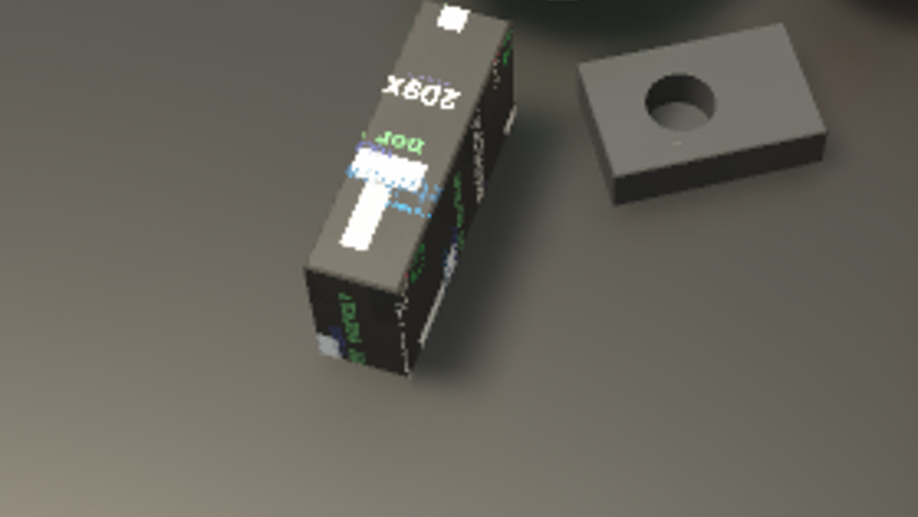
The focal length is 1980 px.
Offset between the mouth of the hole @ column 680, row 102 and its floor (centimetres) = 1.4
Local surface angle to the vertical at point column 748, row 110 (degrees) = 90
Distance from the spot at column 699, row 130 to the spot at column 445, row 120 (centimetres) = 7.7
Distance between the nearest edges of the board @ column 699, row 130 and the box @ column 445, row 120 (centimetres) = 2.0
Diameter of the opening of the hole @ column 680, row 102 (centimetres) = 2.0
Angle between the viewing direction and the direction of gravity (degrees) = 31
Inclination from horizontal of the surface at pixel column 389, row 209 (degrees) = 0
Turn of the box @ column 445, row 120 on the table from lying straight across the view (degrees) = 71
